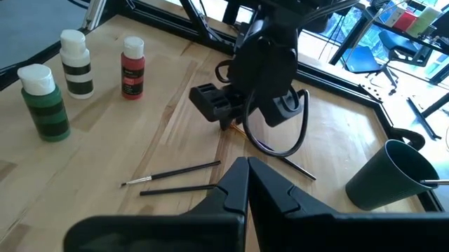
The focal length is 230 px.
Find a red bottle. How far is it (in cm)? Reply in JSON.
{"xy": [133, 58], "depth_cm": 32.7}
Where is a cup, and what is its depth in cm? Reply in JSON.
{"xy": [384, 183], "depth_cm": 32.3}
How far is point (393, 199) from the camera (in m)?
0.329
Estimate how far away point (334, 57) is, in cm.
248.2
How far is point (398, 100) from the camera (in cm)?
270.0
